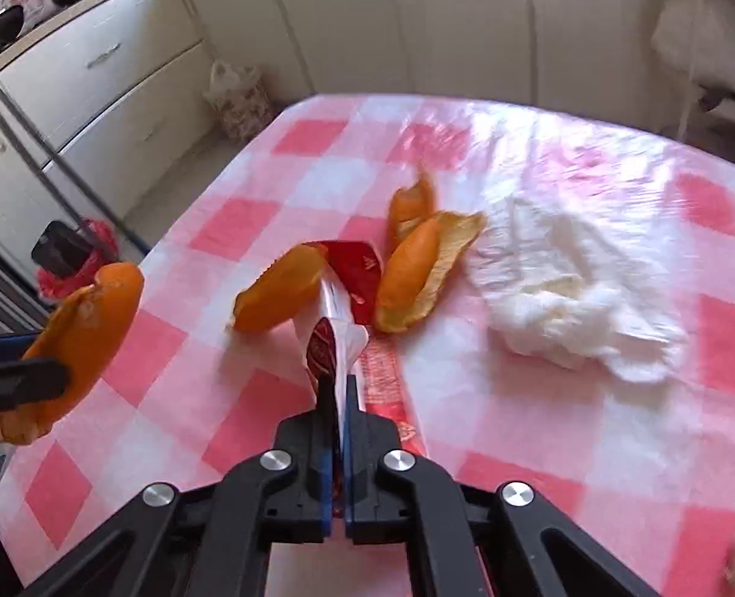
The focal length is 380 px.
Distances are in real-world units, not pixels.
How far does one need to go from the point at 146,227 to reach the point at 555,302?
1.259 metres

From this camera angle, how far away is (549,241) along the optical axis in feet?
0.593

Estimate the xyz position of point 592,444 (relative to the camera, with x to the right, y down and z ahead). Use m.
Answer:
(0.095, 0.061, 0.128)

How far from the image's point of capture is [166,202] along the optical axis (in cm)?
113.5

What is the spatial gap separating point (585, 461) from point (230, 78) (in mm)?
1300

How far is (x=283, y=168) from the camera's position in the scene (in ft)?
0.939

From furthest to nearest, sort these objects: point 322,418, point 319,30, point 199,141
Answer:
point 199,141 > point 319,30 > point 322,418

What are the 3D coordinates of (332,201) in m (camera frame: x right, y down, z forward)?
(-0.023, -0.066, 0.248)

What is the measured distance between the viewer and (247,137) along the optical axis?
119.0 cm

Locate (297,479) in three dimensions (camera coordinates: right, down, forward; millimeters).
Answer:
(-15, 41, 76)

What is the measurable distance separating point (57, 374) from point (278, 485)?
0.105 m

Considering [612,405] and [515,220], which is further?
[515,220]

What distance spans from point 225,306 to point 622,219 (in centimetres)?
24.8

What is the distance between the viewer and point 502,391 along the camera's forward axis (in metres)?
0.153

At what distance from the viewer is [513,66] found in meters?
0.808

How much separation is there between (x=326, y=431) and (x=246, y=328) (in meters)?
0.106

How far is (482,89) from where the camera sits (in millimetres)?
916

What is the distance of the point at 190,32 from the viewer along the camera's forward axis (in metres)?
0.992

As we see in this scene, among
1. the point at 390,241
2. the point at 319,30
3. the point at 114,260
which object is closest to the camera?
the point at 390,241

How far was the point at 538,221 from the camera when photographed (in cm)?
18.6

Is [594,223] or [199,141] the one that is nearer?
[594,223]

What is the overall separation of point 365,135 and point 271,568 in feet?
0.982
